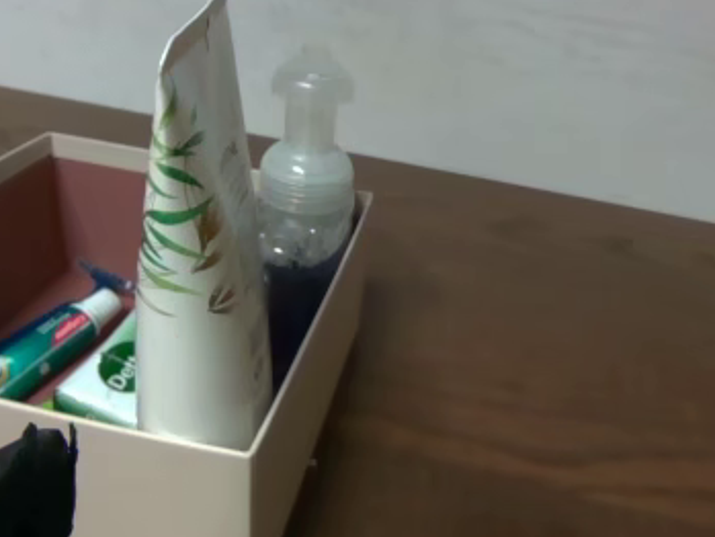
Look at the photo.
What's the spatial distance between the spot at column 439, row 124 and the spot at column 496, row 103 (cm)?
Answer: 5
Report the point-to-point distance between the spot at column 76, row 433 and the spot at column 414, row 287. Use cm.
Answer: 27
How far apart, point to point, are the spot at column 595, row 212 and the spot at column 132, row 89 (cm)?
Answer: 44
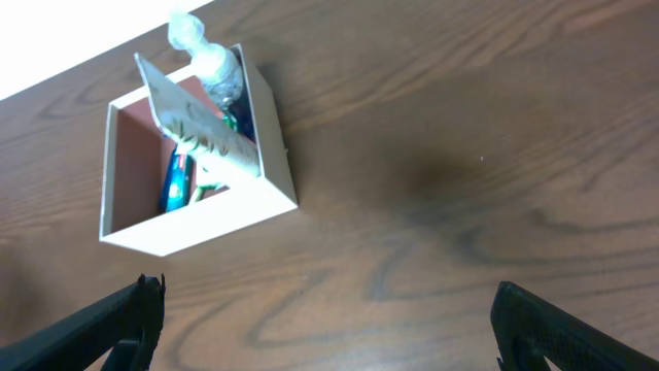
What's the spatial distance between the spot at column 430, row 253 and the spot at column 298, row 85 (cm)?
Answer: 28
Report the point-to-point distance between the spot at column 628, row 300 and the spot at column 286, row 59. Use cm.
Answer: 47
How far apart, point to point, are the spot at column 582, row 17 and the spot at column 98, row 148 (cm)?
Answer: 69
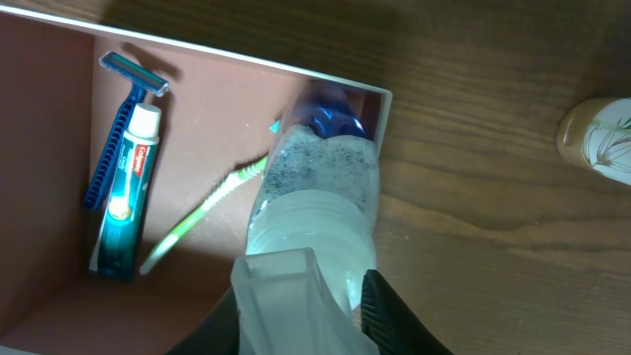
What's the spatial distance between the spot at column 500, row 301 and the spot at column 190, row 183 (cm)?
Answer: 26
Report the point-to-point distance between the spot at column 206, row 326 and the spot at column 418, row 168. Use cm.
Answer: 20
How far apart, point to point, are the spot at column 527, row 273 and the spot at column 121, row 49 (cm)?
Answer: 34
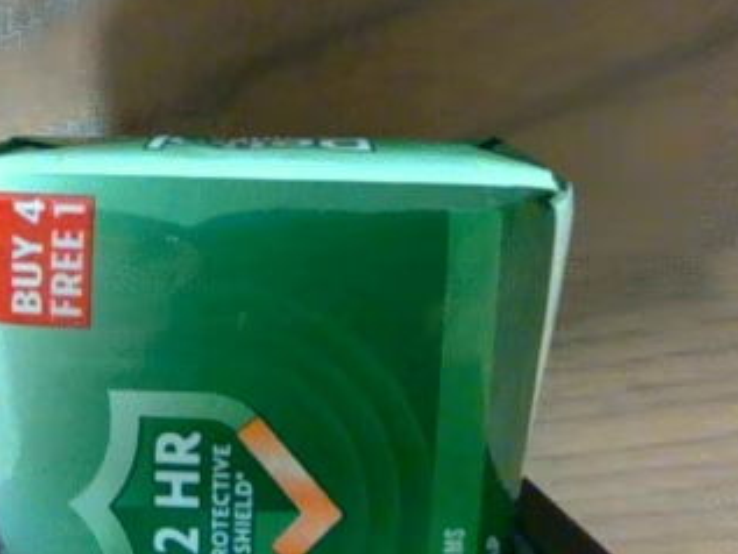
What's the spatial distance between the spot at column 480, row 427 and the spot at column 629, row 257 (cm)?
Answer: 5
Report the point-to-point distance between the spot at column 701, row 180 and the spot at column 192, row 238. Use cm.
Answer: 7
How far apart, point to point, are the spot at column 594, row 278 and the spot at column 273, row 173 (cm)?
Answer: 6
